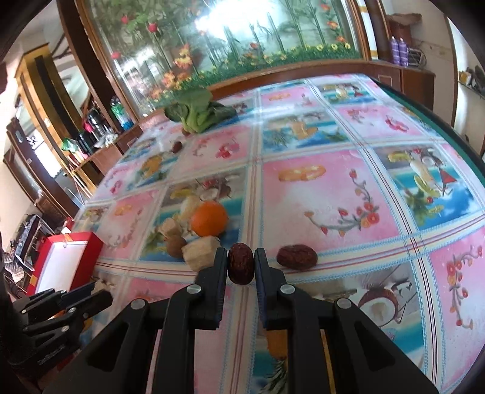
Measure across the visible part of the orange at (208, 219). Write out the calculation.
Physical size ~ 3.2 cm
Opposite edges: (195, 211), (225, 229)
Apparent size = sqrt((225 - 195)**2 + (229 - 211)**2) = 35 px
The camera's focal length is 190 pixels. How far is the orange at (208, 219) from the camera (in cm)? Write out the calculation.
Distance = focal length * physical size / apparent size = 190 * 3.2 / 35 = 17.4 cm
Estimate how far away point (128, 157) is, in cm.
47.3
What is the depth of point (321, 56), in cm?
84.5
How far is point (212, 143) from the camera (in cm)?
32.6
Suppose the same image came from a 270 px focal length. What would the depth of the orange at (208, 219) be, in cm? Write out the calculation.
Distance = focal length * physical size / apparent size = 270 * 3.2 / 35 = 24.7 cm
